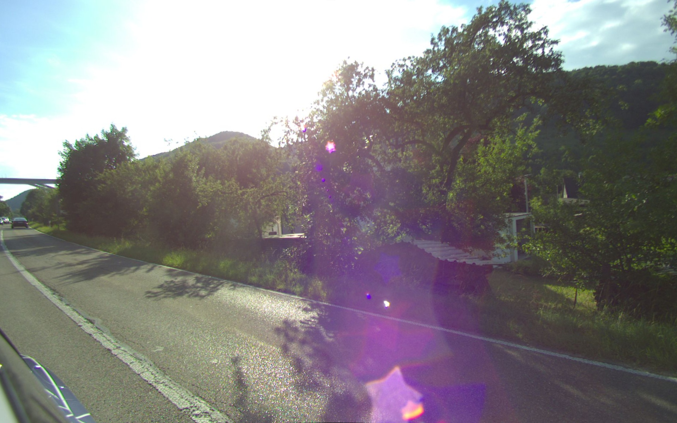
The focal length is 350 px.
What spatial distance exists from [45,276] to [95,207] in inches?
673

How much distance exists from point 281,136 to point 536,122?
843 cm

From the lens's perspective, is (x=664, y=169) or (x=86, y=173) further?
(x=86, y=173)

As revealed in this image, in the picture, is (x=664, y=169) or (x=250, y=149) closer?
(x=664, y=169)

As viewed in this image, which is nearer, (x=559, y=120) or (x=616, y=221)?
(x=616, y=221)

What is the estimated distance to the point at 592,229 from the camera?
6013 mm

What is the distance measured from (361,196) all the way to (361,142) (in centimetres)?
126

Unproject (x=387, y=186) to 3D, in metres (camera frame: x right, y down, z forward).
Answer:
(1.27, -0.54, 8.30)

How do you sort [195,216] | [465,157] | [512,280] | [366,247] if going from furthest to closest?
[195,216]
[512,280]
[465,157]
[366,247]

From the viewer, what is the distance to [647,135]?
5910mm

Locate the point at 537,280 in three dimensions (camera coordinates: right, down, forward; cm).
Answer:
(760, 254, 1308)

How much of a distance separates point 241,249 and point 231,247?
886 millimetres

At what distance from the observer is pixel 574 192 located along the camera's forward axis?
75.8 m

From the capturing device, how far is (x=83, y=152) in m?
27.8

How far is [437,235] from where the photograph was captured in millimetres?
10872

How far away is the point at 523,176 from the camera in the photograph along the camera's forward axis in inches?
425

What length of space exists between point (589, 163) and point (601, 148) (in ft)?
1.21

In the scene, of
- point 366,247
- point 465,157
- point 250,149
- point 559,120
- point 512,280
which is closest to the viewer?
point 559,120

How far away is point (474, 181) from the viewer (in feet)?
35.6

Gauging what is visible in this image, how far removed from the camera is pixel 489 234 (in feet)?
30.1

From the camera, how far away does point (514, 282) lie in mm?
13019

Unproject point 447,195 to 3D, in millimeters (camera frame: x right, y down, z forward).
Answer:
(3314, -431, 10220)

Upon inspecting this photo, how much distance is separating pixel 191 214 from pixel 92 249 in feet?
16.5
